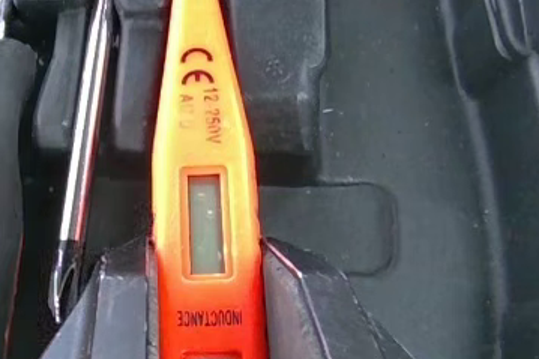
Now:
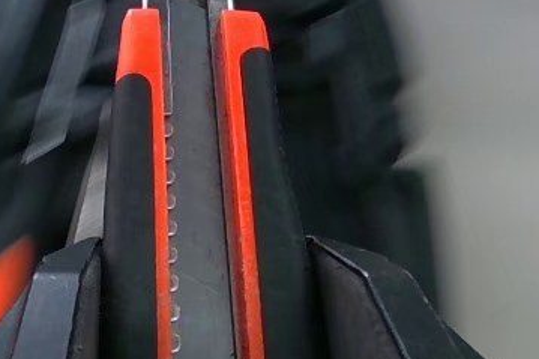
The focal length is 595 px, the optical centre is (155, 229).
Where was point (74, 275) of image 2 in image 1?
on the gripper
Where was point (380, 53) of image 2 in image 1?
out of view
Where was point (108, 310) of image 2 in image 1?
on the gripper
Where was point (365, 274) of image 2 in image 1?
on the gripper
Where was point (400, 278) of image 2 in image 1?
on the gripper
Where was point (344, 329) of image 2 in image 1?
on the gripper
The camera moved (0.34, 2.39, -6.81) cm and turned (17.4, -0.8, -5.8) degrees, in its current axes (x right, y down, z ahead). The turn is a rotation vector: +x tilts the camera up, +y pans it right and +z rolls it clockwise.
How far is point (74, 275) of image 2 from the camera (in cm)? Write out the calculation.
Same point in image 1: it moves with the camera, so can't triangulate
Estimated depth ≈ 7.8 cm
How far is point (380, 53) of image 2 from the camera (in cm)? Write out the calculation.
Same point in image 1: out of view, so can't triangulate
Estimated depth ≈ 20.7 cm
